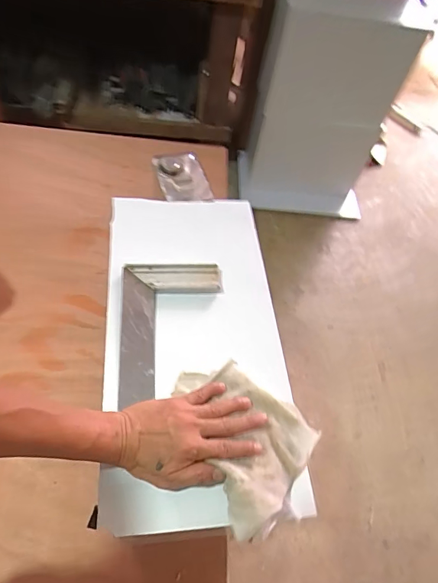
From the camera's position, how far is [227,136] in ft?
5.592

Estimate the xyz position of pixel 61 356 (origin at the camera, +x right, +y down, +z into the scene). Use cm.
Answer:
(-34.8, 14.4, 88.4)

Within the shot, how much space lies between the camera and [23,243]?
1.034 metres

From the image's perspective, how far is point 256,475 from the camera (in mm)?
434

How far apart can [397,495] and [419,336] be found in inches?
21.87

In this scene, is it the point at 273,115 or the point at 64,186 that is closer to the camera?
the point at 64,186

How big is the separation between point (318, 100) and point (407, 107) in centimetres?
68.5

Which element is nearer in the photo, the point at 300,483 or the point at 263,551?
the point at 300,483

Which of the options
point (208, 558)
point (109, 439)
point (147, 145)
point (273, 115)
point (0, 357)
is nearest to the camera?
point (109, 439)

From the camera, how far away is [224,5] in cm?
118.7

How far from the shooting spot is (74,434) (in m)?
0.369

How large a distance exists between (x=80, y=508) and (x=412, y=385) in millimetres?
1133

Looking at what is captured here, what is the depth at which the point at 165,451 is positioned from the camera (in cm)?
41.4

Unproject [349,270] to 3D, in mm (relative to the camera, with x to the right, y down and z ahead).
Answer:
(509, -81, 1619)

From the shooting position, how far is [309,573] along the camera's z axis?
42.22 inches

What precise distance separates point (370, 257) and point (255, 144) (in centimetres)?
68.2

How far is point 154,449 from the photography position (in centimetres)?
41.3

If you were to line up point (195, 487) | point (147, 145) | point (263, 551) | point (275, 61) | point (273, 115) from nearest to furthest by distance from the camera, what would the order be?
point (195, 487), point (263, 551), point (147, 145), point (275, 61), point (273, 115)

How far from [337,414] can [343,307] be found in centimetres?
41.5

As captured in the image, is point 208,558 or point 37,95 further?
point 37,95

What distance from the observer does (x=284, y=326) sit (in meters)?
1.420

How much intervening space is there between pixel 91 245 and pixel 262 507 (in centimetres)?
86.2

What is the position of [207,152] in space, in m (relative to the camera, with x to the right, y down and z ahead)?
(-0.036, -0.438, 1.307)
